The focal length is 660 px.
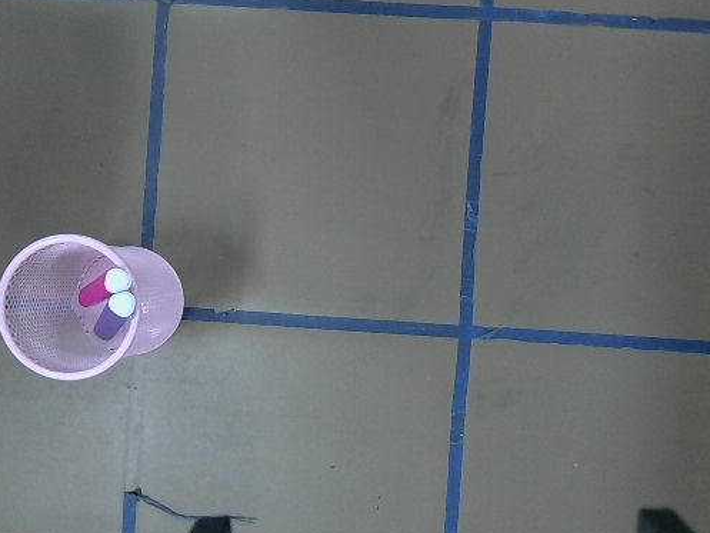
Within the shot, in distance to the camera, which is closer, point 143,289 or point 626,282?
point 143,289

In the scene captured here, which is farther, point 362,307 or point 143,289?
point 362,307

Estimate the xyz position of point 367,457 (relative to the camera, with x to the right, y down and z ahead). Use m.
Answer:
(0.010, 0.146, 0.501)

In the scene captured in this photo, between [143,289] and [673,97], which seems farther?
[673,97]

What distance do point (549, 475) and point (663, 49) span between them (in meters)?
0.33

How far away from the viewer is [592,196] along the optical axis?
49.2 cm

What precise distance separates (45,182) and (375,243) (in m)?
0.26

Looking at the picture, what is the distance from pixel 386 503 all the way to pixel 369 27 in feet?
1.19

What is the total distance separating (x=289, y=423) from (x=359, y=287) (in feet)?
0.38

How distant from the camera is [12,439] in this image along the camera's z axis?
1.699ft

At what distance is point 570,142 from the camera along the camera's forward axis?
494mm

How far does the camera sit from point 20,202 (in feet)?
1.70

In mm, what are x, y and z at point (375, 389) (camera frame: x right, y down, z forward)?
(15, 94, 501)

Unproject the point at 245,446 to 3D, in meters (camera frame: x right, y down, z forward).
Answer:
(-0.084, 0.138, 0.507)

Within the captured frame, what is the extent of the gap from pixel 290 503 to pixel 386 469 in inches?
3.07

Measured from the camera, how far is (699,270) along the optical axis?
48.7cm

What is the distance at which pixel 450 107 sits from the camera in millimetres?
499

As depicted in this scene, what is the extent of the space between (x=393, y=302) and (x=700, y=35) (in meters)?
0.31

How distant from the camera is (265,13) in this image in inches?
20.03

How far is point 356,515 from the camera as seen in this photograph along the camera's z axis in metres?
0.50

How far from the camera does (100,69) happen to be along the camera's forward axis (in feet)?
1.69
